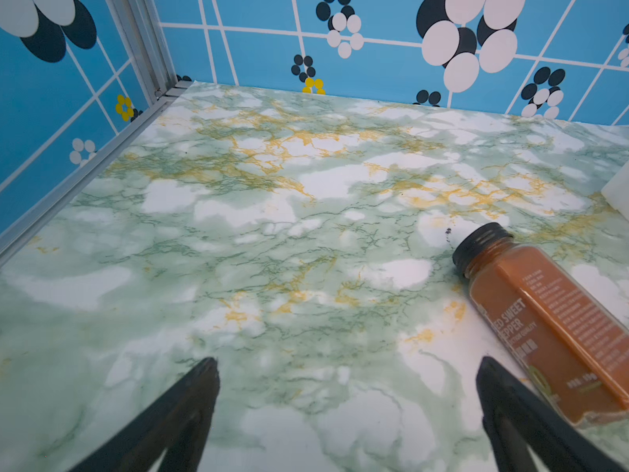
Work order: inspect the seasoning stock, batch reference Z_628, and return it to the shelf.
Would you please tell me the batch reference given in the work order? The batch reference is Z_628.
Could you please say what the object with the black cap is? It is a spice or seasoning bottle lying on its side.
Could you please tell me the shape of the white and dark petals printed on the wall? The petals are rounded ovals.
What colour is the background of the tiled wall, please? Bright blue
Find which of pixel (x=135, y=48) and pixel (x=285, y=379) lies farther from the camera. Pixel (x=135, y=48).
